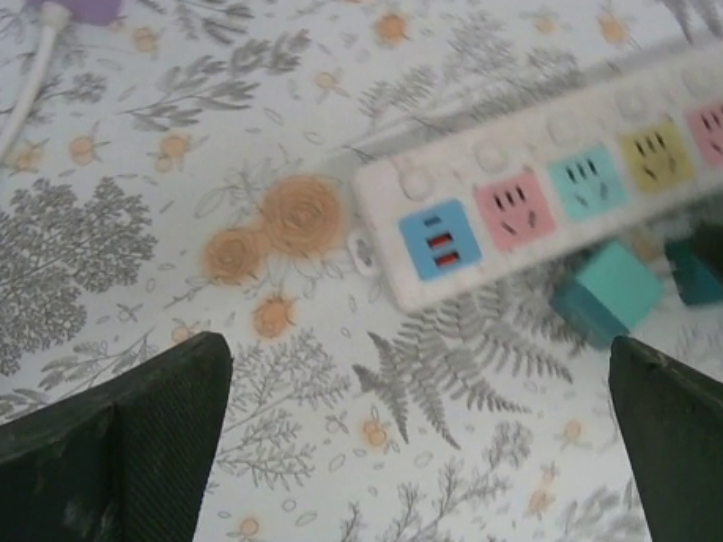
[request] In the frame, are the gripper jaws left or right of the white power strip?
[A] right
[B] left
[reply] B
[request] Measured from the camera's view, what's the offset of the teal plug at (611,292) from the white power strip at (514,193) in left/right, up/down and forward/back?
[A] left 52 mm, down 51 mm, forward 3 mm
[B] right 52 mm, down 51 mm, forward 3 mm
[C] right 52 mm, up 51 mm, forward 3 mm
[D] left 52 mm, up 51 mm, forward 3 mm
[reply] B
